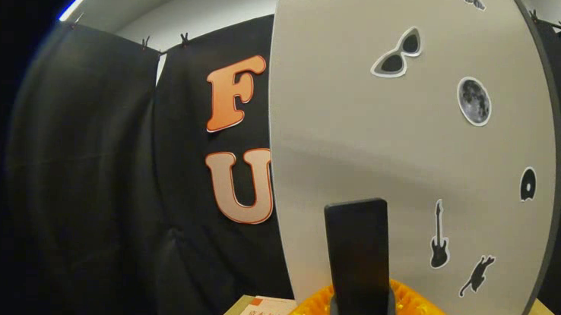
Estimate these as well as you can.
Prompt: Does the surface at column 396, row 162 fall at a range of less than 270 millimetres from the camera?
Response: yep

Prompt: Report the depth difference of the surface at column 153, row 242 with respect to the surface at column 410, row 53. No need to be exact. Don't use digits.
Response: six hundred fifty millimetres

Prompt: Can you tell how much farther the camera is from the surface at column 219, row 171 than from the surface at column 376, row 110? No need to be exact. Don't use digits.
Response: six hundred forty-six millimetres

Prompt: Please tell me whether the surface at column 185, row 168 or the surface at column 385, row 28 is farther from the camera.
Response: the surface at column 185, row 168

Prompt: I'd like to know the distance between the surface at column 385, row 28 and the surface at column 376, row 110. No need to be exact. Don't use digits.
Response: seventy-nine millimetres

